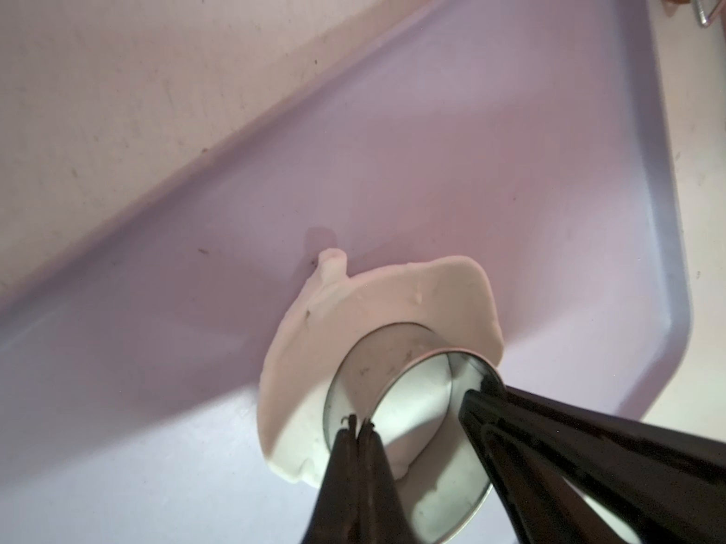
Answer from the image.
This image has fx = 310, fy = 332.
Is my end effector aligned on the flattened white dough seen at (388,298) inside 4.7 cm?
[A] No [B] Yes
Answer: [B] Yes
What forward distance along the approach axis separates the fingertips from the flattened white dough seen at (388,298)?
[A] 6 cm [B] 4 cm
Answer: [B] 4 cm
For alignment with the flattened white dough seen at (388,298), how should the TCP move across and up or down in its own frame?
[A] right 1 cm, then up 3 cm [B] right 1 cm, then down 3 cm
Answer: [A] right 1 cm, then up 3 cm
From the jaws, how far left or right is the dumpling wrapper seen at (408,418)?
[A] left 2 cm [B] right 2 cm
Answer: [B] right 2 cm
